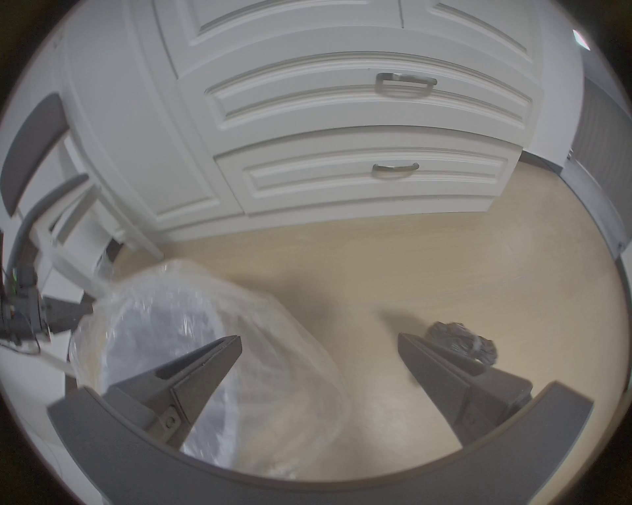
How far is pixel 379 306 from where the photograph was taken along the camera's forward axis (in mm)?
341

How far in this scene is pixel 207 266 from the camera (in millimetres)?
480

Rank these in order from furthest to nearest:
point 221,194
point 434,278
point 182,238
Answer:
point 182,238
point 221,194
point 434,278

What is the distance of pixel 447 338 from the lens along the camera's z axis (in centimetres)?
15.3

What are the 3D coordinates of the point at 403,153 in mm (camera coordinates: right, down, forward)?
(189, -215, 313)

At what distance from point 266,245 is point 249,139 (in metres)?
0.288

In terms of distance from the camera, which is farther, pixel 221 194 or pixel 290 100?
pixel 221 194

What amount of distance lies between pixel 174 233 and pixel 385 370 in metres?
0.781

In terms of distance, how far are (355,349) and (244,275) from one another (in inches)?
12.91

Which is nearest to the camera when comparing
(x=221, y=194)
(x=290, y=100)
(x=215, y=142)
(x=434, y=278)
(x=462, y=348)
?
(x=462, y=348)

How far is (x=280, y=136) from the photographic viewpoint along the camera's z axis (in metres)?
0.287

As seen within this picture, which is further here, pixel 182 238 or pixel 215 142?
pixel 182 238

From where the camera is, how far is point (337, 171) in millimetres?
360

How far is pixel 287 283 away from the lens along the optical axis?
0.407 m

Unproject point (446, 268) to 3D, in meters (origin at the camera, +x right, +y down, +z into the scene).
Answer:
(0.325, 0.037, 0.360)

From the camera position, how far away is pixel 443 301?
31.9 centimetres

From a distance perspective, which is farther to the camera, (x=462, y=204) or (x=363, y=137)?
(x=462, y=204)

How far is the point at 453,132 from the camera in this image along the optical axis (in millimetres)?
249

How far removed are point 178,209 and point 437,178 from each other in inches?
29.35

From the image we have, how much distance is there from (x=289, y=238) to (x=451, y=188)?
480 millimetres

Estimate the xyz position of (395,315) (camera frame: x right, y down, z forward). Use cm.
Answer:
(16.6, 12.9, 32.3)

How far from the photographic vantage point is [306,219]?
49.8 cm

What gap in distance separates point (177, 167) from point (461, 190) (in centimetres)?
75.4
